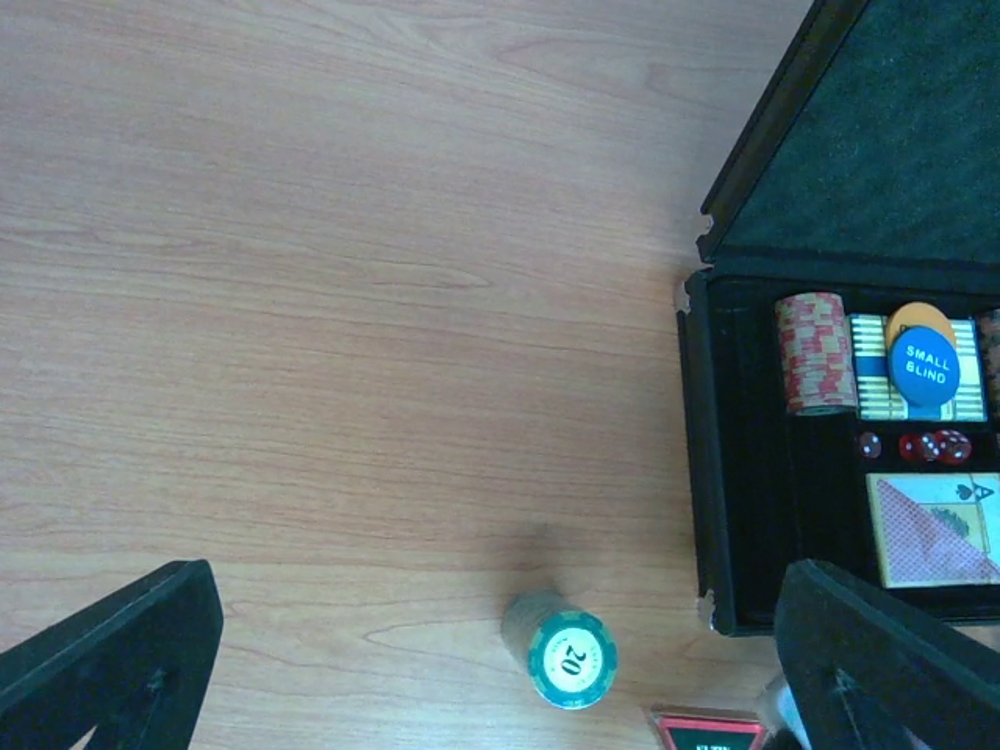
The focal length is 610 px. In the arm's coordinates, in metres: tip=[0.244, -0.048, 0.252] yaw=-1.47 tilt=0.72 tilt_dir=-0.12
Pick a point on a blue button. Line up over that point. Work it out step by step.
Blue button: at (925, 374)
Where the gripper would land: (414, 559)
Error right in the picture ≈ 0.299 m
Error up in the picture ≈ 0.105 m
Picture right, in the arm's axes = (cos(yaw), sin(yaw)) = (cos(-1.47), sin(-1.47)) = (0.101, -0.995)
Picture up, in the arm's axes = (-sin(yaw), cos(yaw)) = (0.995, 0.101)
Move = error right × picture right + error up × picture up = 0.299 × (0.101, -0.995) + 0.105 × (0.995, 0.101) = (0.135, -0.287) m
New position = tip + move = (0.244, -0.048) + (0.135, -0.287) = (0.379, -0.335) m
Length of the move = √(0.135² + (-0.287)²) = 0.317 m
Already lined up (within 0.02 m)? 0.317 ≥ 0.02, so no
